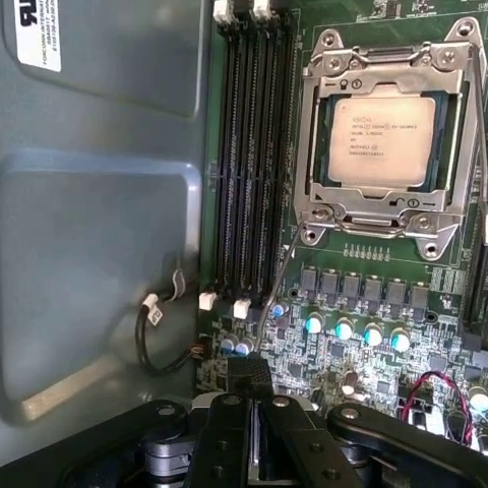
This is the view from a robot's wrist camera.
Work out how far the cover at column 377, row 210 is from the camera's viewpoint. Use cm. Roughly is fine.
I'd estimate 18 cm.
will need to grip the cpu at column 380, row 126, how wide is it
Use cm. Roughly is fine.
4 cm, roughly.
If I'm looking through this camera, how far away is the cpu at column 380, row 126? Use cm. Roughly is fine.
It's 18 cm away.
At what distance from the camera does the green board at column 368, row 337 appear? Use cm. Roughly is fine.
The camera is 19 cm from the green board at column 368, row 337.
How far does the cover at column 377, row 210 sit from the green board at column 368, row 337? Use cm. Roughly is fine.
It's about 6 cm.
